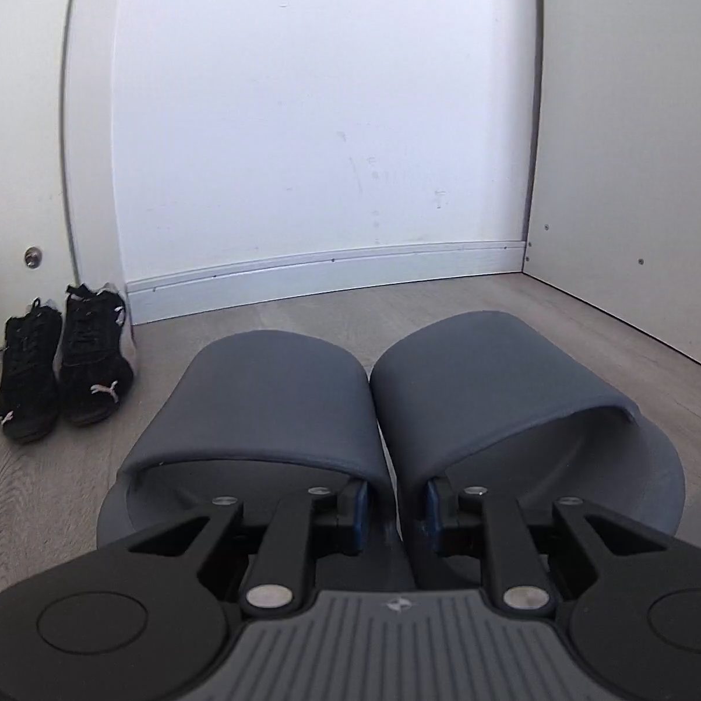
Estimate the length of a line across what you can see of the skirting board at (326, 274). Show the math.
True span ≈ 6.4 cm
Endpoints: (324, 252), (329, 291)
Span in pixels = √((329 − 324)² + (291 − 252)²) = 39 px
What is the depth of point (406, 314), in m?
0.63
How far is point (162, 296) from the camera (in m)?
0.58
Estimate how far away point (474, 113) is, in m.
0.67
